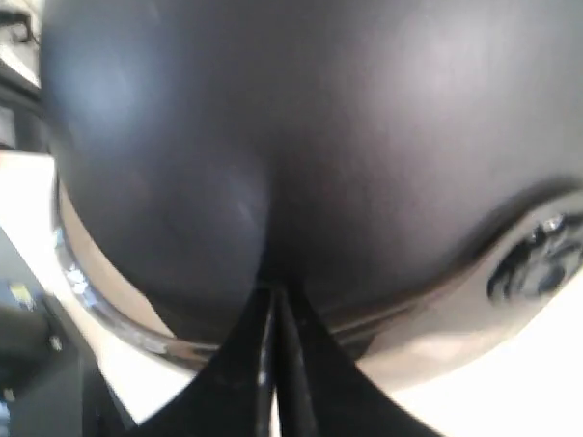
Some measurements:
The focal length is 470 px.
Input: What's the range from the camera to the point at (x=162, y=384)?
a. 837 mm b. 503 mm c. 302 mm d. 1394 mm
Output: b. 503 mm
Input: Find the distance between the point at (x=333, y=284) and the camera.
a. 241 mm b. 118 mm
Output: b. 118 mm
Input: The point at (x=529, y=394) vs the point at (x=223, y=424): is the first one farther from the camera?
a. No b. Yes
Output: b. Yes
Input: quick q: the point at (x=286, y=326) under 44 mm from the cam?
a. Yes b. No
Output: b. No
